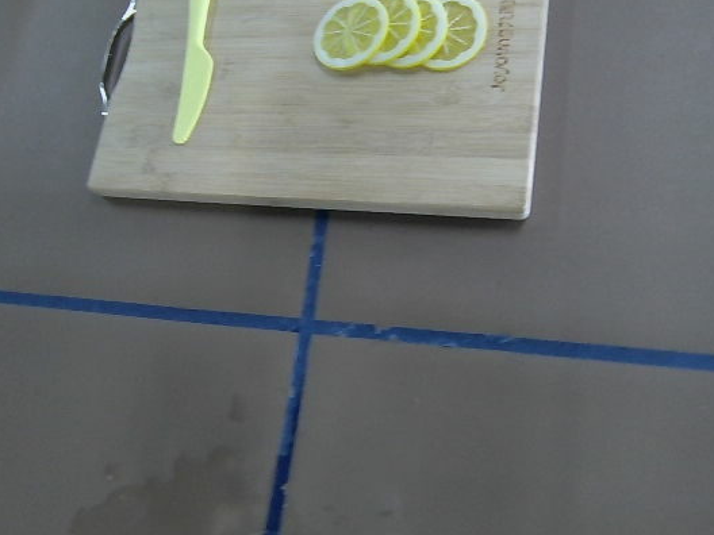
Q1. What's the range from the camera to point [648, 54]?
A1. Approximately 41.2 cm.

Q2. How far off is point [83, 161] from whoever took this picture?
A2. Roughly 51.6 cm from the viewpoint.

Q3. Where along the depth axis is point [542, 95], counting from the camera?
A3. Close to 42.5 cm.

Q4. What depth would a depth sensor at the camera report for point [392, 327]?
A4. Roughly 41.3 cm.

